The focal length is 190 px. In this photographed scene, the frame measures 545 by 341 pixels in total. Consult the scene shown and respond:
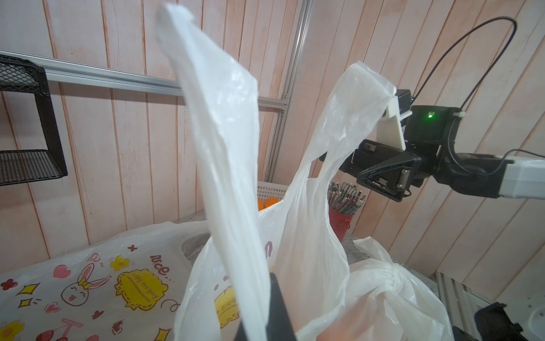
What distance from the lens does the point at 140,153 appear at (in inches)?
18.46

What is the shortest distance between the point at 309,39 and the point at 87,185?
82.6 cm

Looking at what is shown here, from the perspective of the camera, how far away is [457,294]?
57.5 cm

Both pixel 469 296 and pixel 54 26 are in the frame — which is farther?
pixel 469 296

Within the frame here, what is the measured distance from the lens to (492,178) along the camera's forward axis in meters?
0.299

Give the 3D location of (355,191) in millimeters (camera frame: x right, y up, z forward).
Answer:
(287, -52, 623)

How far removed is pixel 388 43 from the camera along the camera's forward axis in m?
0.620

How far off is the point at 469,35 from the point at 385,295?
0.675 metres

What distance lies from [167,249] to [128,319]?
0.524 feet

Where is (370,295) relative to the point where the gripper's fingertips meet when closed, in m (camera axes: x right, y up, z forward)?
(0.182, -0.151, 0.243)

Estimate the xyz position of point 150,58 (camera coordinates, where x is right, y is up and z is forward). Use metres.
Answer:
(-0.257, 0.237, 0.418)

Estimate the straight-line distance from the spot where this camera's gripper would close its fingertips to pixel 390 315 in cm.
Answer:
34.3

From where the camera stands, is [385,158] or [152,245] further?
[152,245]

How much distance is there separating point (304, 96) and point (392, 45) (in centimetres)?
32.5

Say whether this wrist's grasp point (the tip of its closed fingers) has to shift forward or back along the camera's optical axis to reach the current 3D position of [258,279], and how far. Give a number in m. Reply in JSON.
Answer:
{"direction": "back", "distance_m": 0.025}

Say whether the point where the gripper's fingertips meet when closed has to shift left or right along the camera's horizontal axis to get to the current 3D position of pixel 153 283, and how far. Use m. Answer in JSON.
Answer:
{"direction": "left", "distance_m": 0.234}

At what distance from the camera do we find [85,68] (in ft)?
1.014

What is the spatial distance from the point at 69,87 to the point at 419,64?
34.23 inches

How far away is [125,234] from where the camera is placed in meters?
0.467

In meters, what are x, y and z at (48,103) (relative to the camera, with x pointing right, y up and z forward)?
(-0.273, 0.084, 0.238)

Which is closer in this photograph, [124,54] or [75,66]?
[75,66]

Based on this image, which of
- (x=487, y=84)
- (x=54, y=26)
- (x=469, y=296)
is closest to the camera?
(x=54, y=26)

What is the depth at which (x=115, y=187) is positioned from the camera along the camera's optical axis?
17.74 inches

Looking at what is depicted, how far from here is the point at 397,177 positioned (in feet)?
0.909

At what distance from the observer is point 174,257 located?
1.528 feet

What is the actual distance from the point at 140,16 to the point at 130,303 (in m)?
0.517

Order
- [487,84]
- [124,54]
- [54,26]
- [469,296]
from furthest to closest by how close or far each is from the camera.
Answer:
[469,296], [487,84], [124,54], [54,26]
